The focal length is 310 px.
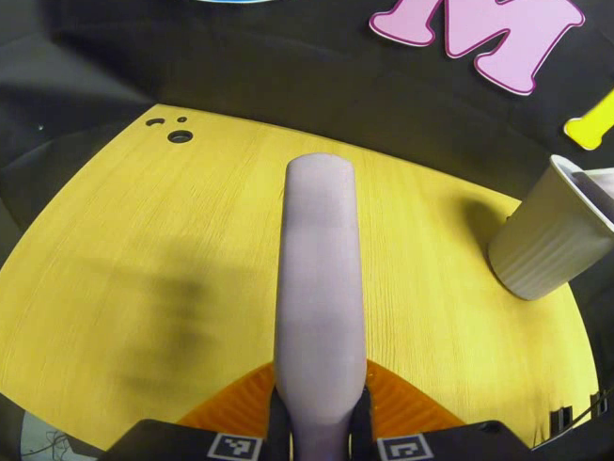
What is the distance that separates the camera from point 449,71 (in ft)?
1.45

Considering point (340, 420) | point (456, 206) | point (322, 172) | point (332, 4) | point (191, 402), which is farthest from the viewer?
point (456, 206)

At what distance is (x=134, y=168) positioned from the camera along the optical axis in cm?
47.9

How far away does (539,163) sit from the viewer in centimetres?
57.7

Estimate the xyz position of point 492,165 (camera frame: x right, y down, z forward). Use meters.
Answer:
(0.465, -0.186, 0.636)

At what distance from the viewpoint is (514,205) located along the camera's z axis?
713 mm

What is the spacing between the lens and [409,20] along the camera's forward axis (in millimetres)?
363

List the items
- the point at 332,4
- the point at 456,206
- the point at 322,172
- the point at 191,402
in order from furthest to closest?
the point at 456,206 → the point at 332,4 → the point at 191,402 → the point at 322,172

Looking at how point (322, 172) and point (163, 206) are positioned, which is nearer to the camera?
point (322, 172)

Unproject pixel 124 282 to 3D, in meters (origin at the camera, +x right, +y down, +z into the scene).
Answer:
(-0.240, 0.078, 0.339)

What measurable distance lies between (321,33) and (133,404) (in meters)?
0.67

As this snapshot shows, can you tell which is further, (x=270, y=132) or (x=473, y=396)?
(x=270, y=132)

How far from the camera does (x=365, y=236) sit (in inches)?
19.61

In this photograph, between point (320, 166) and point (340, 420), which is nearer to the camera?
point (340, 420)

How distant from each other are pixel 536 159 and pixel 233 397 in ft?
2.66

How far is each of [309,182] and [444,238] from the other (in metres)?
0.49

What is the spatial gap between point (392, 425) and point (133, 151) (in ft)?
2.04

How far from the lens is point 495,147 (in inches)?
23.04

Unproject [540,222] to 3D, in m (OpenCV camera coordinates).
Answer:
(0.396, -0.014, 0.400)

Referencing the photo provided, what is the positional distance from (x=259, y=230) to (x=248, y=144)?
256 mm

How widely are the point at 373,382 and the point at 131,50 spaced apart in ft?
2.42

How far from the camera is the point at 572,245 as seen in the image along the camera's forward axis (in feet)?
1.14

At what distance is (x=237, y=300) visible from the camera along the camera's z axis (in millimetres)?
368
